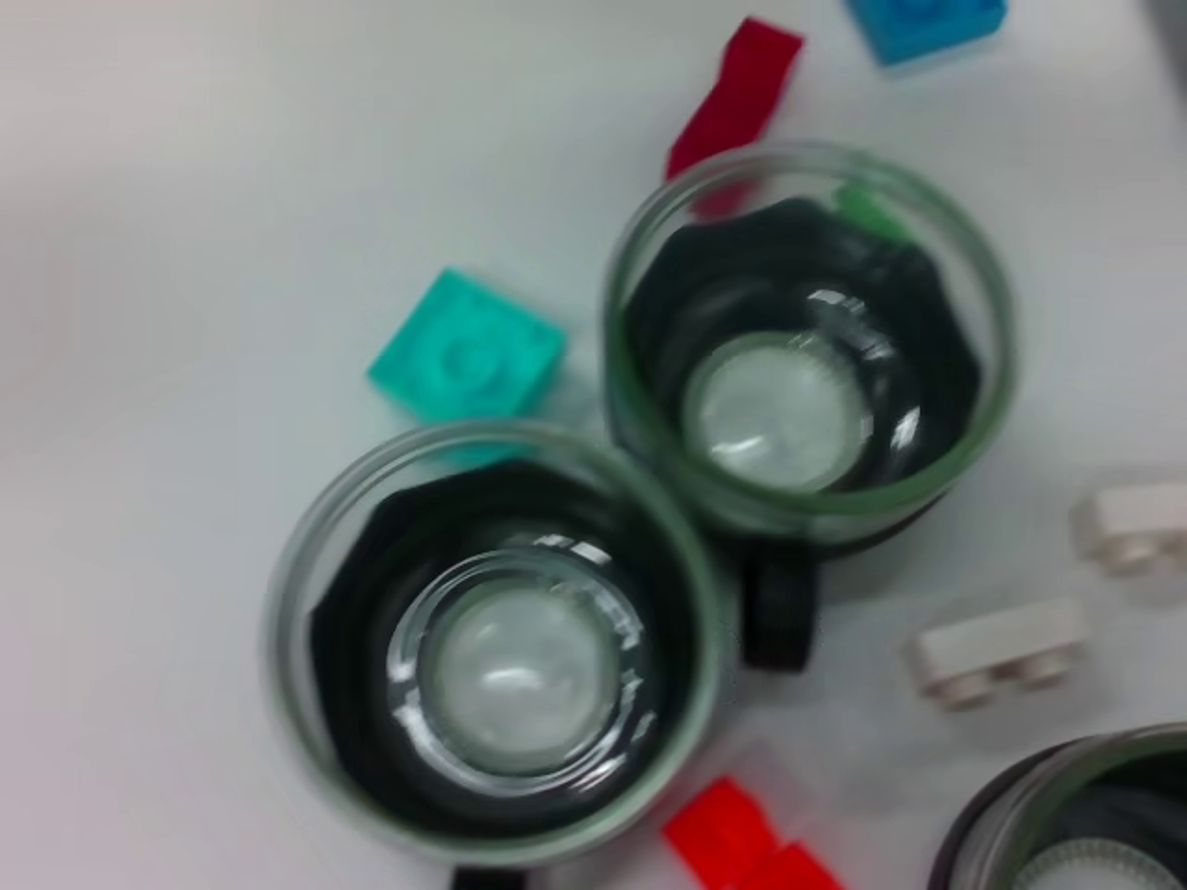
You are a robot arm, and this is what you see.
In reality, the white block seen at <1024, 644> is 1.3 cm wide.
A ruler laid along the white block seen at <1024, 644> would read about 3.4 cm.
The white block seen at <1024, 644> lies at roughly 22.1 cm from the camera.
